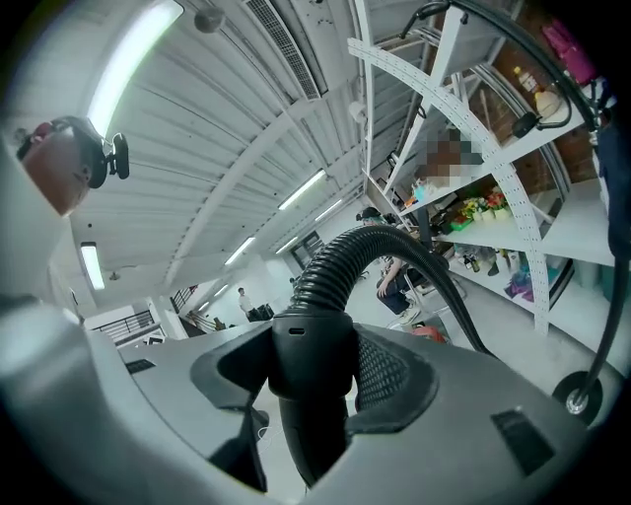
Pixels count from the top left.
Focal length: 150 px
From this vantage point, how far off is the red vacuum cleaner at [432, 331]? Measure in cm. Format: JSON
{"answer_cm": 62.3}
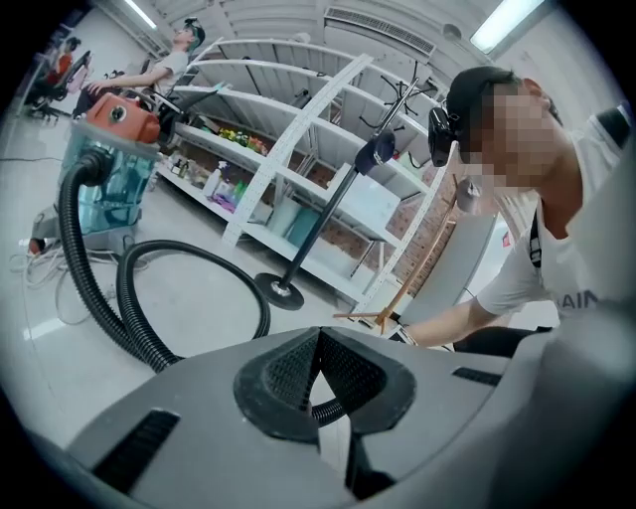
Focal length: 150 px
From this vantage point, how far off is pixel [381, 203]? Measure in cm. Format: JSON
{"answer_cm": 94.3}
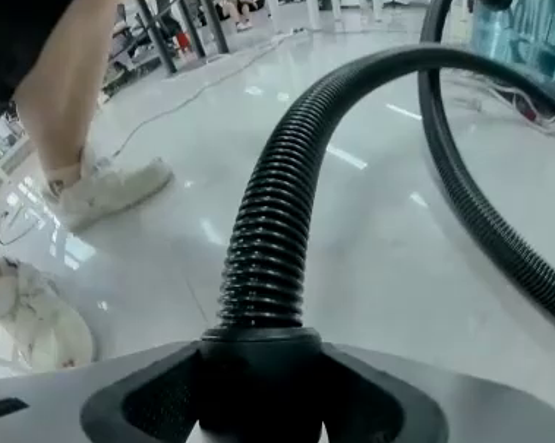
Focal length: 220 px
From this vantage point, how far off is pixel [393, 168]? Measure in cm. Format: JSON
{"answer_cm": 31.5}
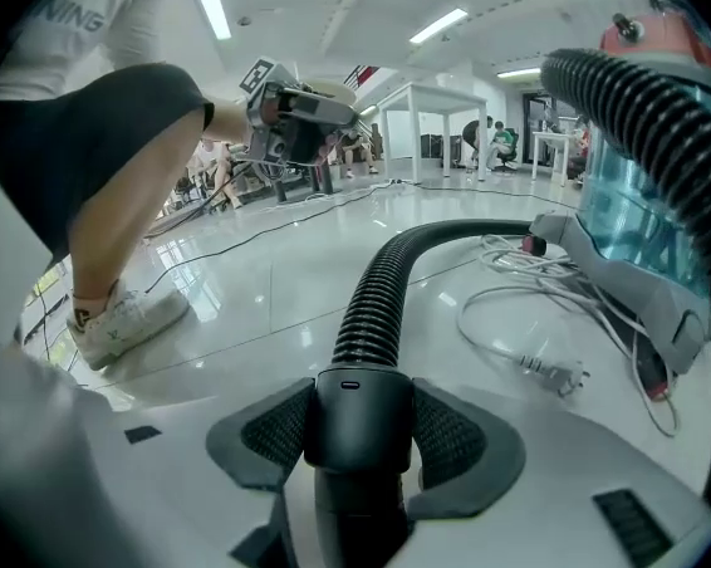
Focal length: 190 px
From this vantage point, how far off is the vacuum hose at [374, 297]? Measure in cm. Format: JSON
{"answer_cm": 11.7}
